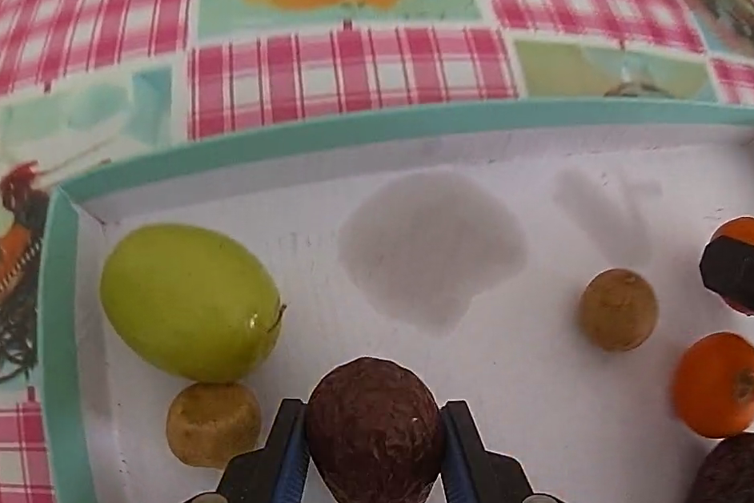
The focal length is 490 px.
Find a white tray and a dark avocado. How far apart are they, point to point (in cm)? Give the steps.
White tray: pixel (519, 167), depth ≈ 16.5 cm
Dark avocado: pixel (374, 444), depth ≈ 10.1 cm
Gap in the image plane ≈ 9.2 cm
Depth gap = 16.5 − 10.1 = 6.4 cm
Straight-line distance = √(gap in the image plane² + depth gap²) = √(9.2² + 6.4²) = 11.2 cm
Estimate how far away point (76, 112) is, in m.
0.157
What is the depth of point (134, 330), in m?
0.113
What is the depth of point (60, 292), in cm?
12.1
